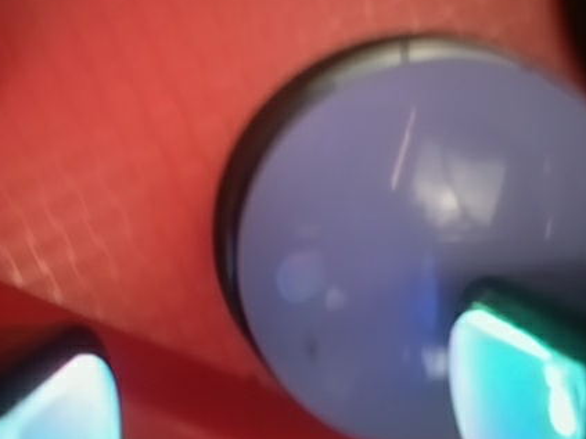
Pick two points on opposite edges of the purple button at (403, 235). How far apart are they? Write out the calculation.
Physical size ≈ 6.5 cm
Opposite edges: (272, 369), (553, 84)
Size in pixels = √((553 - 272)² + (369 - 84)²) = 400 px
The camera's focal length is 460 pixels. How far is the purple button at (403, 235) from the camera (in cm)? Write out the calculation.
Depth = focal length × physical size / size in pixels = 460 × 6.5 / 400 = 7.5 cm
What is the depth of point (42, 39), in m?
0.106
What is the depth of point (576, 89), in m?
0.102
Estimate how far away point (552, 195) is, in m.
0.070
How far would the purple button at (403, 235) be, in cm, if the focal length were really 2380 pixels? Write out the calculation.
Depth = focal length × physical size / size in pixels = 2380 × 6.5 / 400 = 38.7 cm
